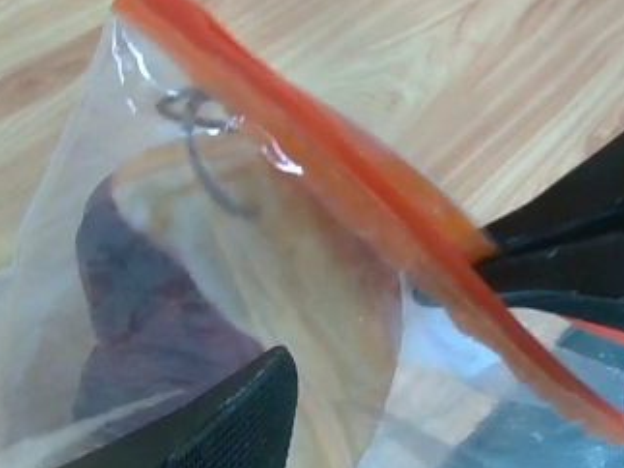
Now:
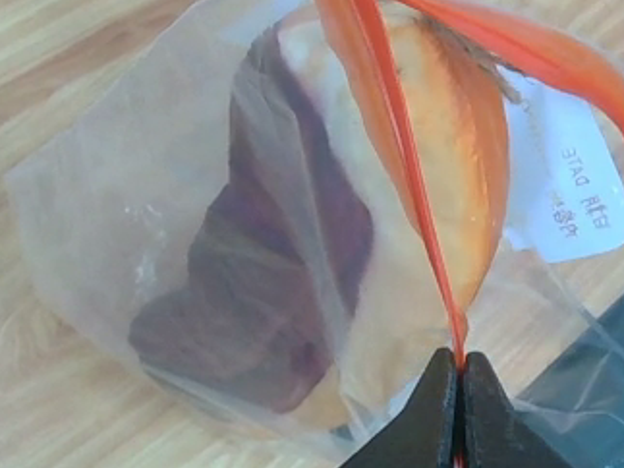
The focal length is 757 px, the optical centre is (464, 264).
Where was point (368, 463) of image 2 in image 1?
on the gripper
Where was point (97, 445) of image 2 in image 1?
out of view
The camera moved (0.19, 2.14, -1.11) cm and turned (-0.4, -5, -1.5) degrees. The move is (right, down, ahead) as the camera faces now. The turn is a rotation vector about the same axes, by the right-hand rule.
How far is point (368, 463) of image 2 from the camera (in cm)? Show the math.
In image 1: it moves with the camera, so can't triangulate
Estimated depth ≈ 9.0 cm
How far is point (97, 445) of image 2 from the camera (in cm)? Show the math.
In image 1: out of view, so can't triangulate
Estimated depth ≈ 32.8 cm
